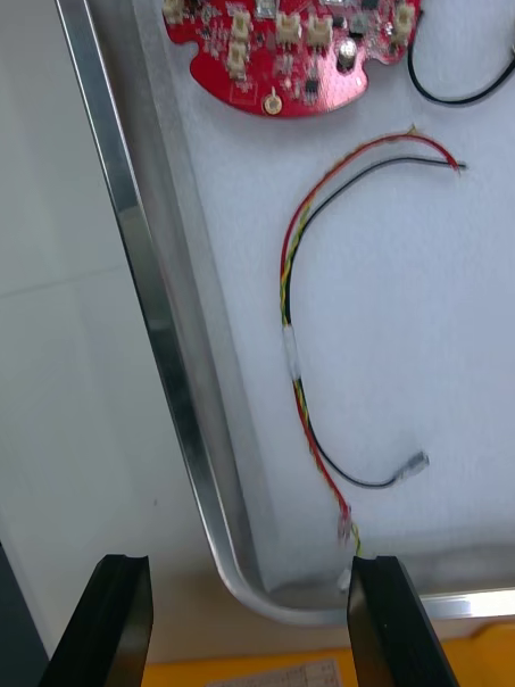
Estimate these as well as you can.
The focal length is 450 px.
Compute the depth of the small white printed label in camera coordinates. 0.23 m
